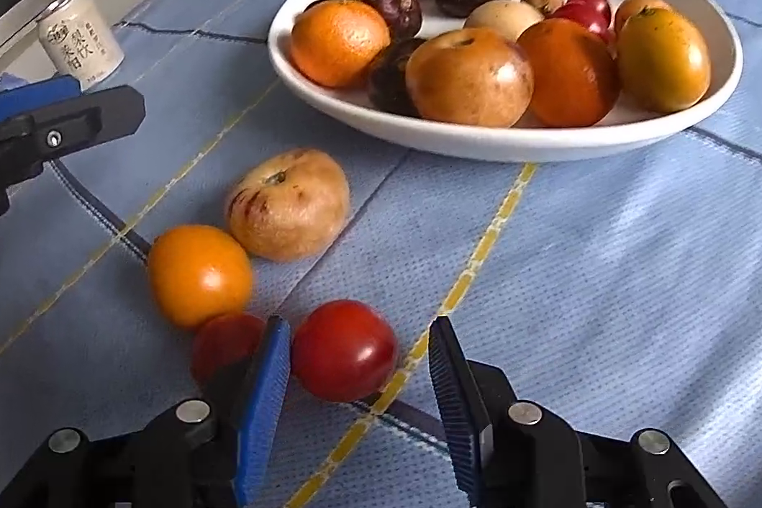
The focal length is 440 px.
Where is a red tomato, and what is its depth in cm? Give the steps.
Location: (345, 350)
Edges: (344, 299), (344, 402)
Size in pixels = 402 - 299 = 103 px
Real size ~ 2.9 cm
Depth = focal length * real size / size in pixels = 440 * 2.9 / 103 = 12.4 cm
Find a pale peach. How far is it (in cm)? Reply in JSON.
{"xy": [291, 202], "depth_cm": 14.8}
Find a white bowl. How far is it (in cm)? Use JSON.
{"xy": [719, 101], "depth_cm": 12.5}
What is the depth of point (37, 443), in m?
0.13
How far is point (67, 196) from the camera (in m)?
0.24
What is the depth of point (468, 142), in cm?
14.0
